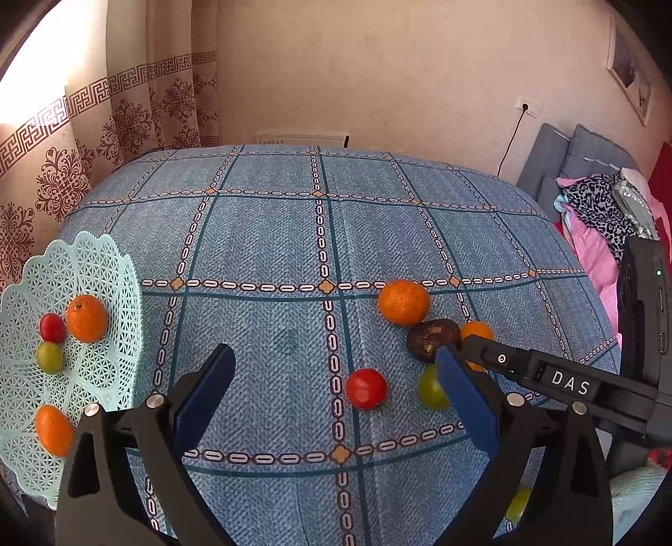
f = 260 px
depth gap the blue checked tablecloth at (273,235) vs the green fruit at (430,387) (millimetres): 96
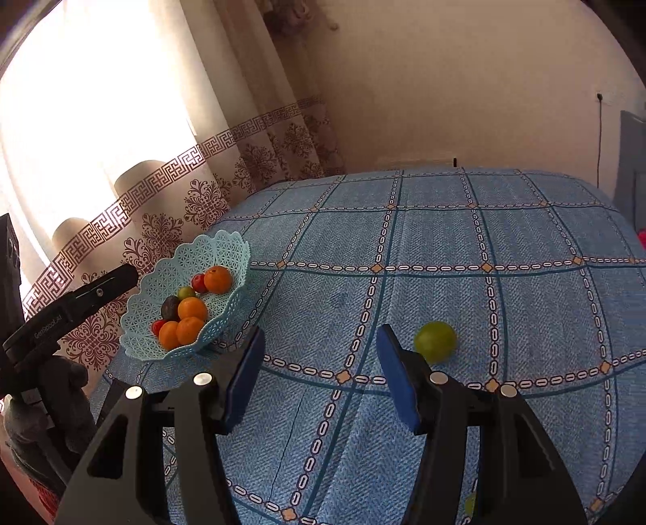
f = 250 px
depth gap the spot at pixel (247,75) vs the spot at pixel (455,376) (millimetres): 437
